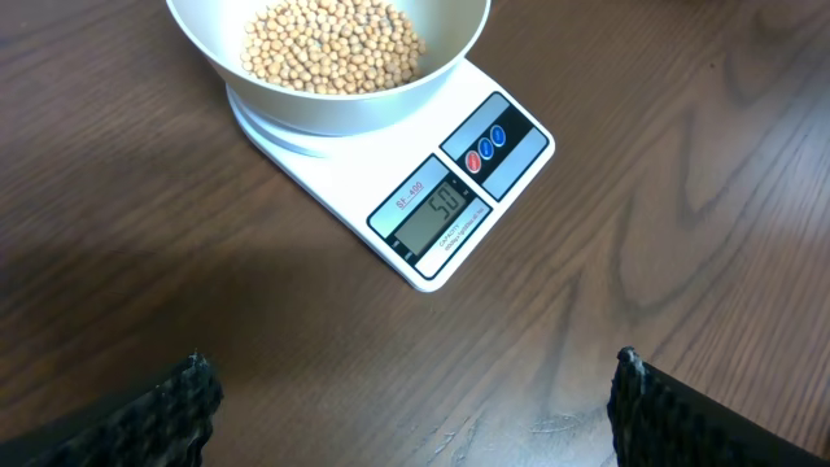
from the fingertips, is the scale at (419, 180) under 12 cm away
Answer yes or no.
No
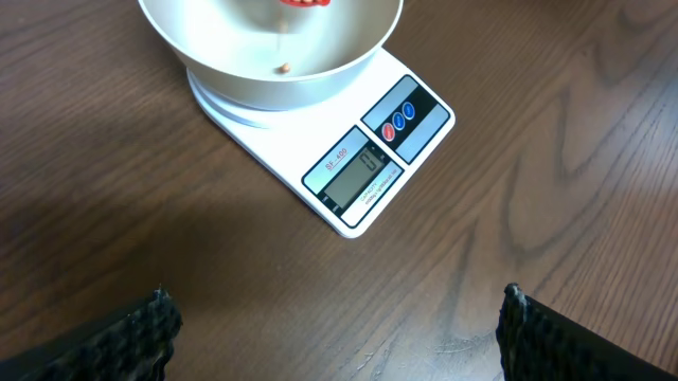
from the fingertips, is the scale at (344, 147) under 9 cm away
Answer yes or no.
No
